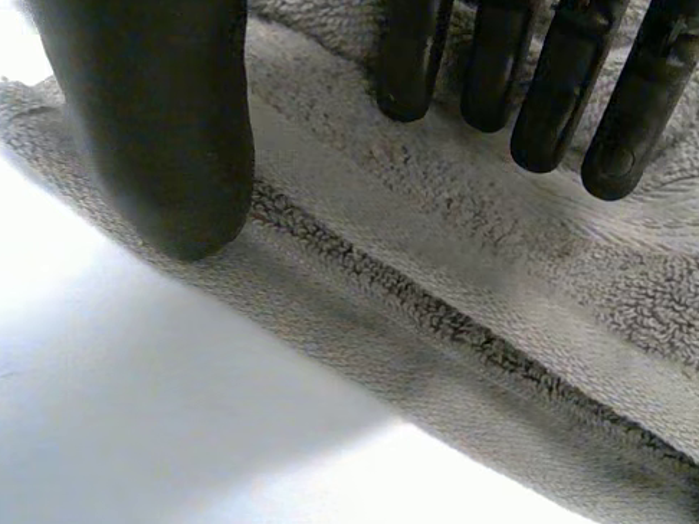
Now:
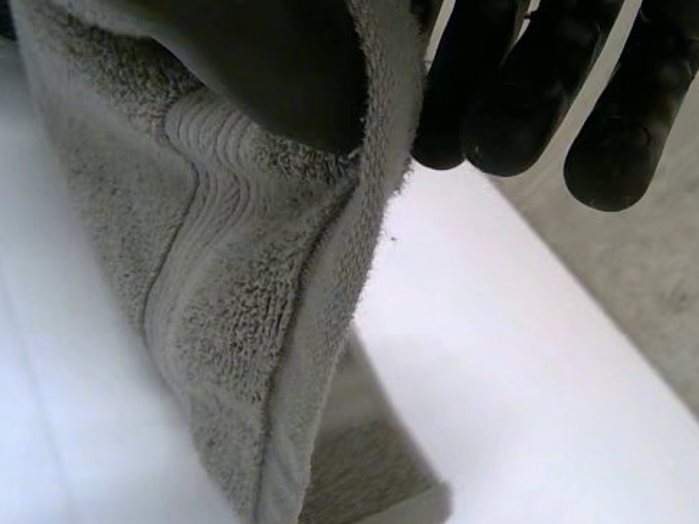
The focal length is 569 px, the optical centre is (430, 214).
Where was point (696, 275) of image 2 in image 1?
out of view
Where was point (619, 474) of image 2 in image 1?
out of view
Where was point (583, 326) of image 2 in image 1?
out of view
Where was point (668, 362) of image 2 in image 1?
out of view
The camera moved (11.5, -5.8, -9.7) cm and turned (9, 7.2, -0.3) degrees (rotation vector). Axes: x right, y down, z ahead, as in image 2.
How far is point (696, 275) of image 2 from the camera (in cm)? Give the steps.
Match in image 1: out of view, so can't triangulate
Depth by eye ≈ 58.7 cm
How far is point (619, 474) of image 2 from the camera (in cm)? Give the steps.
Match in image 1: out of view, so can't triangulate
Depth by eye ≈ 43.2 cm
